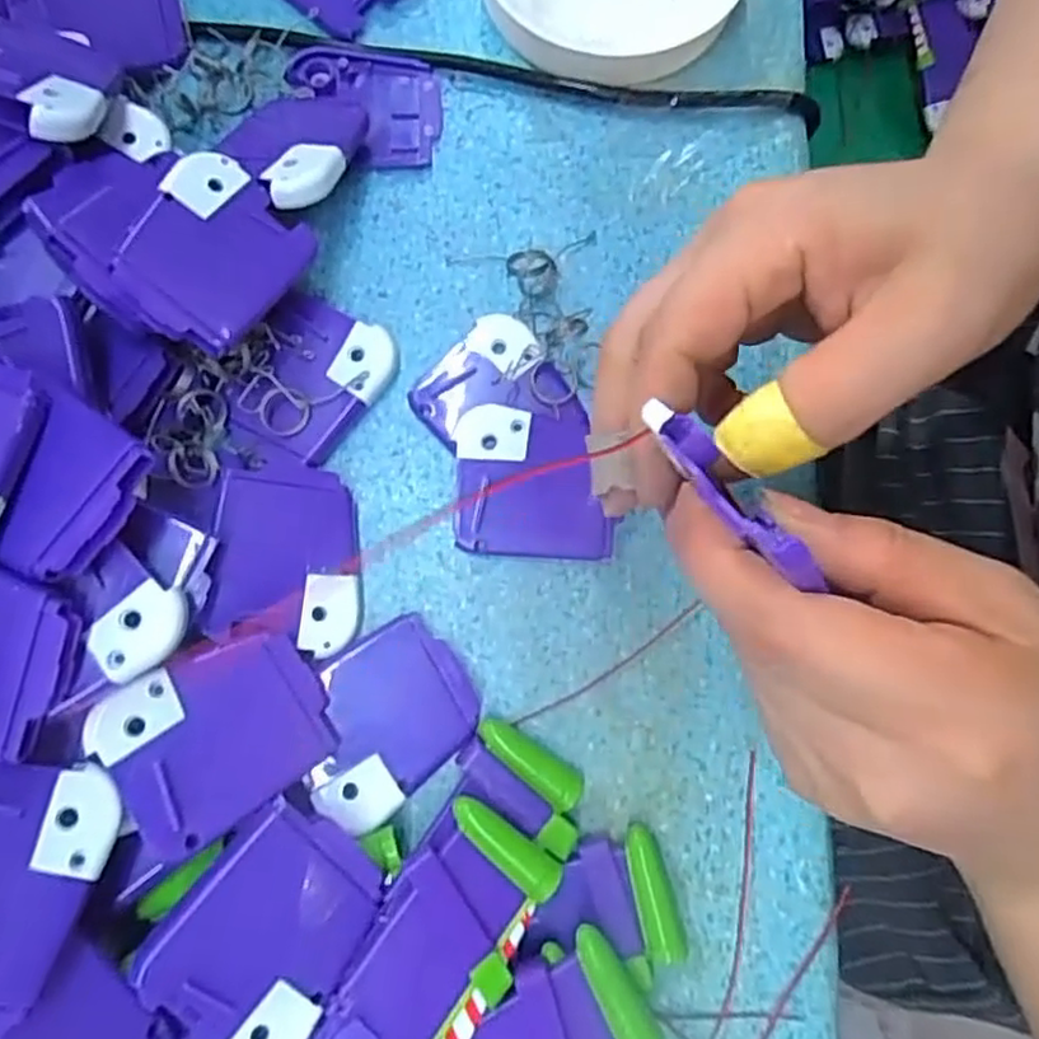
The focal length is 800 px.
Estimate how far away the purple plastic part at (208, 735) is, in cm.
24.1
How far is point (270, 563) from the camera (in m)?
0.268
